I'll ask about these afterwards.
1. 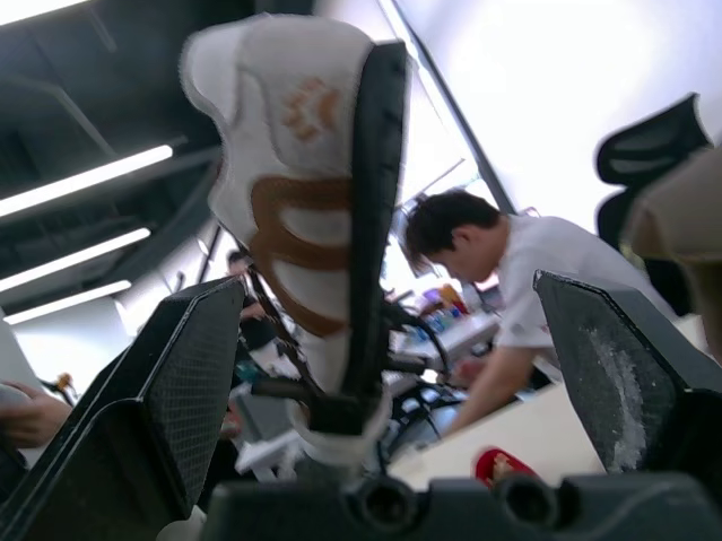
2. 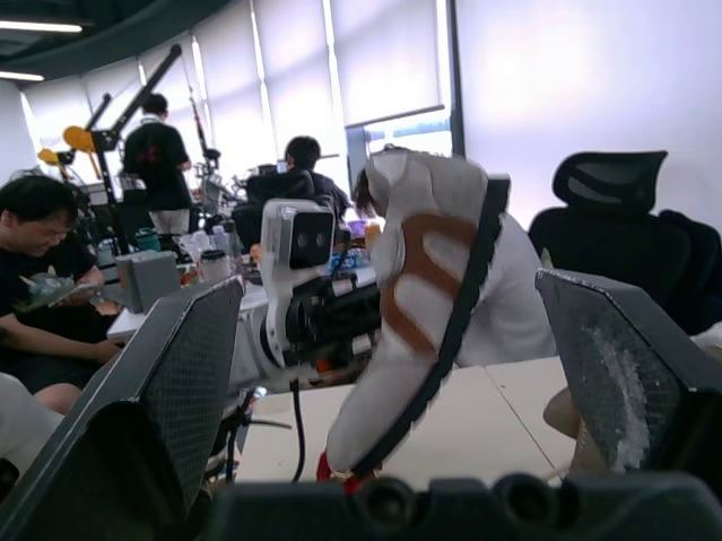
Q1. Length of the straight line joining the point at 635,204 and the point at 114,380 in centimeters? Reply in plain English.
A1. The point at 114,380 lies at a distance from the point at 635,204 of about 112.1 centimetres.

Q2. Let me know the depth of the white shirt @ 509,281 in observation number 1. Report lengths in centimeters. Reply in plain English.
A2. Looking through the camera, the white shirt @ 509,281 in observation number 1 is about 96.4 centimetres away.

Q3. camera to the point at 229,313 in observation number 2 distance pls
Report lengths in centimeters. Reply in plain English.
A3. The point at 229,313 in observation number 2 appears at a camera distance of 9.6 centimetres.

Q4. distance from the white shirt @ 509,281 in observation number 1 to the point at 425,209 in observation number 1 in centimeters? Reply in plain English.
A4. Between the white shirt @ 509,281 in observation number 1 and the point at 425,209 in observation number 1, the distance is 28.1 centimetres.

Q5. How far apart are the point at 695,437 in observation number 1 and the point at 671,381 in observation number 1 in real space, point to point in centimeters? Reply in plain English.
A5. Measured point to point, the point at 695,437 in observation number 1 and the point at 671,381 in observation number 1 are 0.8 centimetres apart.

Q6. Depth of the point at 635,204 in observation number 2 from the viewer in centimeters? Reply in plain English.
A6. The distance from the camera to the point at 635,204 in observation number 2 is 96.6 centimetres.

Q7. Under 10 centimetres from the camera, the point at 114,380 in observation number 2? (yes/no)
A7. Yes

